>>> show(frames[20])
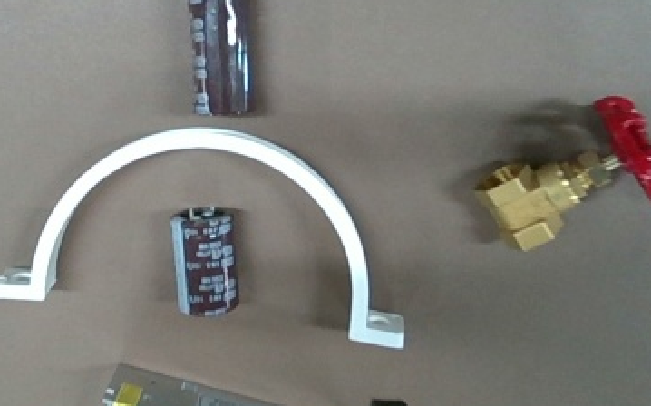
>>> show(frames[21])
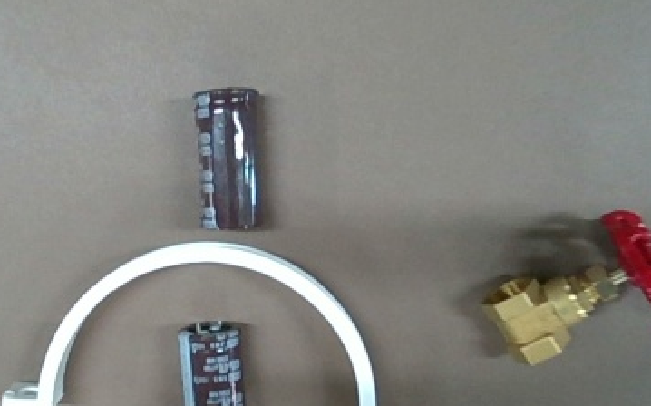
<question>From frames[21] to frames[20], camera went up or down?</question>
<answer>Down</answer>
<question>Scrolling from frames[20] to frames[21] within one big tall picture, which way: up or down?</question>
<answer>Up</answer>
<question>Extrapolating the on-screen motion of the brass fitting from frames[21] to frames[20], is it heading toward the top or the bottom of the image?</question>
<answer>The top</answer>
